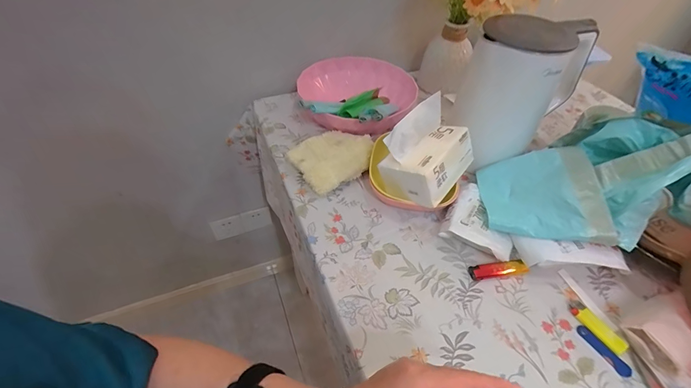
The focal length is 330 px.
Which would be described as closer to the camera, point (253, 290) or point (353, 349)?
point (353, 349)

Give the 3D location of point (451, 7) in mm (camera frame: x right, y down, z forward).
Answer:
(214, -374, 667)

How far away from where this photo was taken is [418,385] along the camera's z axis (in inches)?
9.40

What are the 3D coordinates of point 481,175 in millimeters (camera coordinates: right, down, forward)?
(221, -30, 540)

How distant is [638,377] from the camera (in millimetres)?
373

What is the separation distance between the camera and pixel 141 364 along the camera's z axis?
28.8cm

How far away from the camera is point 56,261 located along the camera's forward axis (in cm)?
93.9

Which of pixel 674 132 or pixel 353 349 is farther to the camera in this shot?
pixel 674 132

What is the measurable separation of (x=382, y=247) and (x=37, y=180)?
32.64 inches

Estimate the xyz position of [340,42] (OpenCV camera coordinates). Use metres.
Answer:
(-0.012, -0.348, 0.765)

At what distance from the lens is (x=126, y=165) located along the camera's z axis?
2.522 ft

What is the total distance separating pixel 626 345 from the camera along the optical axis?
15.21 inches

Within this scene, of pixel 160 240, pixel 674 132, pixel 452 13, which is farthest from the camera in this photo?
pixel 160 240

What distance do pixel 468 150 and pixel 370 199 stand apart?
17.0cm

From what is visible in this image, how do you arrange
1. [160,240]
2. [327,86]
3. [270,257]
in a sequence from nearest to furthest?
[327,86] → [160,240] → [270,257]

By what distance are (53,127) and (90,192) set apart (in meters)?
0.206

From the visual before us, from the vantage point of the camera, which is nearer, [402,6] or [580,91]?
[402,6]

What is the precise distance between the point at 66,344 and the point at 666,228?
68.8cm

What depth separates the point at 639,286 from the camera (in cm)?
44.9

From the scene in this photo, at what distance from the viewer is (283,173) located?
0.566 m

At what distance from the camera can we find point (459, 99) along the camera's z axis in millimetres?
569

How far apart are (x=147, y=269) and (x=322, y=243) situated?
823mm

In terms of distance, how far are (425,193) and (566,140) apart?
25.8cm
